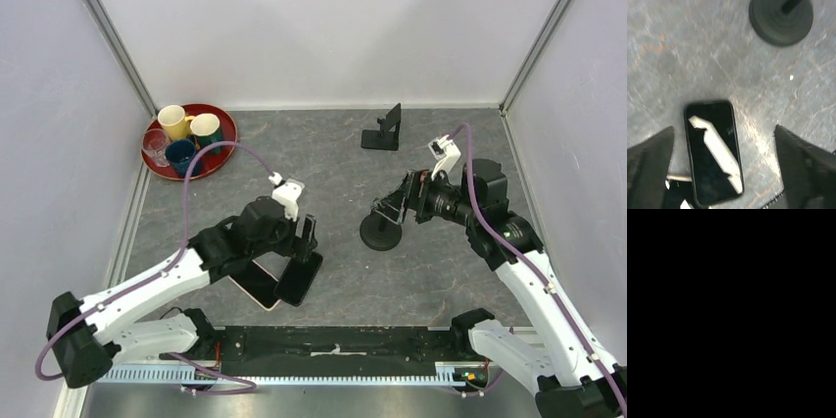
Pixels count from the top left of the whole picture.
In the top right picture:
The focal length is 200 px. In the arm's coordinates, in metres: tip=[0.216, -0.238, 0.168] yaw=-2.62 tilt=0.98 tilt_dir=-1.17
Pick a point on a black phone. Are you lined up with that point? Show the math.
Black phone: at (713, 153)
Going straight down, the gripper lands at: (708, 127)
Gap right in the picture ≈ 0.006 m
Gap up in the picture ≈ -0.038 m
Picture right, in the arm's axes = (cos(yaw), sin(yaw)) = (cos(-2.62), sin(-2.62)) = (-0.867, -0.498)
Picture up, in the arm's axes = (-sin(yaw), cos(yaw)) = (0.498, -0.867)
Move = gap right × picture right + gap up × picture up = 0.006 × (-0.867, -0.498) + (-0.038) × (0.498, -0.867) = (-0.024, 0.030) m
New position = tip + move = (0.216, -0.238) + (-0.024, 0.030) = (0.192, -0.208) m
Distance to move = √((-0.024)² + 0.030²) = 0.038 m
Lined up (within 0.02 m)? 0.038 ≥ 0.02, so no
